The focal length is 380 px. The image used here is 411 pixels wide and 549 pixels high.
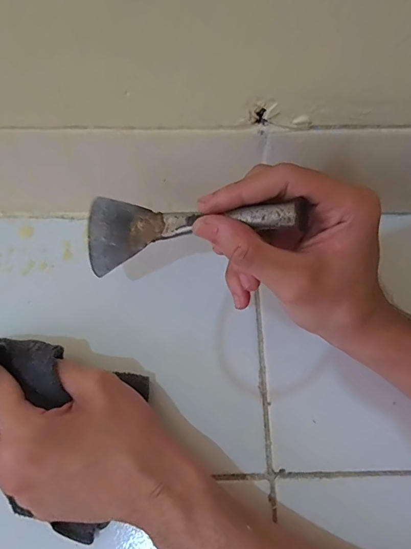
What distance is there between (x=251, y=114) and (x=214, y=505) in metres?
0.221

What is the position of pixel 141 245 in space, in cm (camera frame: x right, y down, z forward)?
(-3.9, -1.8, 23.5)

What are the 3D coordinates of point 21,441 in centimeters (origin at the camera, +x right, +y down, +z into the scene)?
(-9.6, 8.7, 20.1)

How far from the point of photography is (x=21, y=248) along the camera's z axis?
32.6 centimetres

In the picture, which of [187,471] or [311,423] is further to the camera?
[311,423]

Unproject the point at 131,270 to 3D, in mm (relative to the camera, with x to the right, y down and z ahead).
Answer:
(-60, -4, 313)

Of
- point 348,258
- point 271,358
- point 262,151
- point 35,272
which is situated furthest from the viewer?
point 35,272

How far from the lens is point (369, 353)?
22.5 cm

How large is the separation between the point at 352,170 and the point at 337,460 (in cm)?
20.1

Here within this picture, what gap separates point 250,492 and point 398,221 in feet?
0.791

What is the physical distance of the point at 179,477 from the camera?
0.214m

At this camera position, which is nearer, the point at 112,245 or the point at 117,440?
the point at 117,440

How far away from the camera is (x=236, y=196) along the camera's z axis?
0.202 metres

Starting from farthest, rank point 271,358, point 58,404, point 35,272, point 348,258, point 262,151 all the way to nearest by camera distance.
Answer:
1. point 35,272
2. point 271,358
3. point 262,151
4. point 58,404
5. point 348,258

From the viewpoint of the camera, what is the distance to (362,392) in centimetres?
27.6

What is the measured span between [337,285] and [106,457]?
0.155 m

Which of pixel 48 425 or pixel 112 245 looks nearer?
pixel 48 425

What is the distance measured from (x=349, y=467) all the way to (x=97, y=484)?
16.6 cm

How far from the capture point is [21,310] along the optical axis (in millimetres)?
303

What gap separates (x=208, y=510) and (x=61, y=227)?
0.799 feet

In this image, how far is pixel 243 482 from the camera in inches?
10.15

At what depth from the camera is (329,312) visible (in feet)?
0.693

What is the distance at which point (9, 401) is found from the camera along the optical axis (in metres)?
0.218
